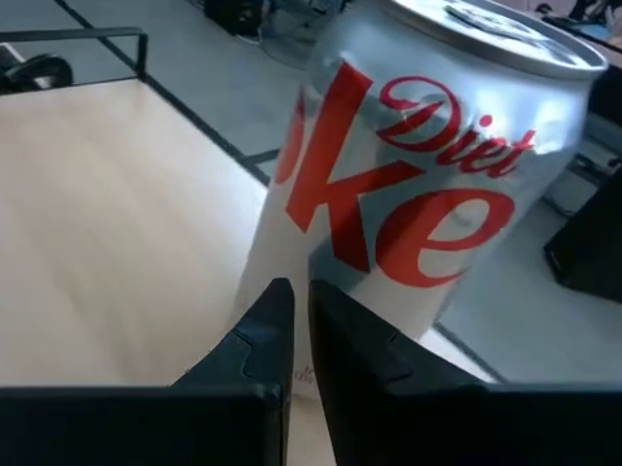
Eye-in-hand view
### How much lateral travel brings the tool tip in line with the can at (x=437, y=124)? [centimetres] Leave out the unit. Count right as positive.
2.2

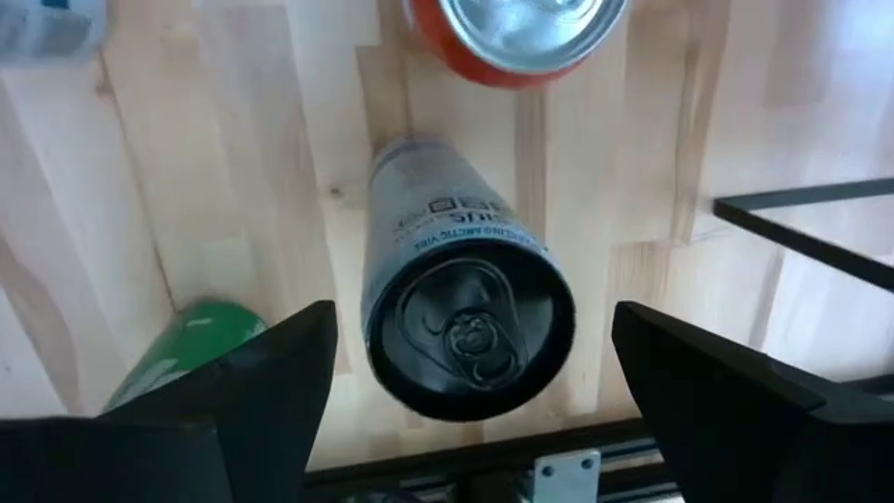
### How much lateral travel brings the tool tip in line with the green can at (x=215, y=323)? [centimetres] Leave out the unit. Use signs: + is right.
-13.4

